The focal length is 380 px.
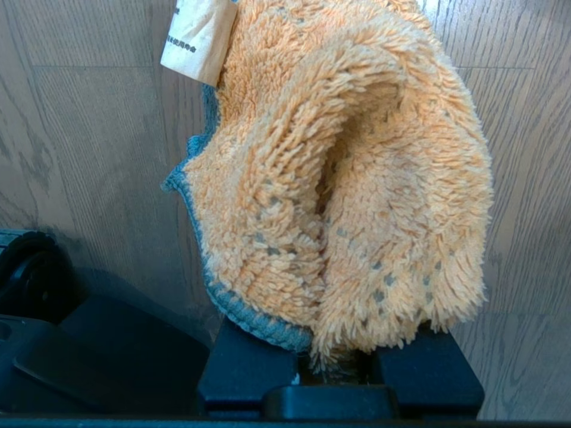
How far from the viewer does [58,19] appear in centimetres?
36.8

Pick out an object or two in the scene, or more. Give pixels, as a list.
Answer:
- cloth (345,179)

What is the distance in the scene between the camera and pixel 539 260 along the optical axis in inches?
18.55

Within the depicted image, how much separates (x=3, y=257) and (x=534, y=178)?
583 mm

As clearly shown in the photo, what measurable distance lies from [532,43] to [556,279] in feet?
0.962

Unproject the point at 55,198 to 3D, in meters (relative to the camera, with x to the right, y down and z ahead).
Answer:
(-0.279, -0.020, 0.458)

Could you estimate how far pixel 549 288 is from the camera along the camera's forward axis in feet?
1.600

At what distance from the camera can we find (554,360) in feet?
1.776

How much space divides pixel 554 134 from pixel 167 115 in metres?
0.414

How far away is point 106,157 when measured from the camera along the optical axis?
17.02 inches

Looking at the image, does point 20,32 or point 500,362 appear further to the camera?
point 500,362

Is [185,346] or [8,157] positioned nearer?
[8,157]

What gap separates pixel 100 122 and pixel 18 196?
15.3 cm

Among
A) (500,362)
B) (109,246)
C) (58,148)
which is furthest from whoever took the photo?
(500,362)

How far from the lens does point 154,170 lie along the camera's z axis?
437mm

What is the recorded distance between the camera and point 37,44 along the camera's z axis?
37.9 cm

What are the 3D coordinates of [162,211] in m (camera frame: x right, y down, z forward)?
(-0.150, -0.004, 0.462)

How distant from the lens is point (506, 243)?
46.5 centimetres
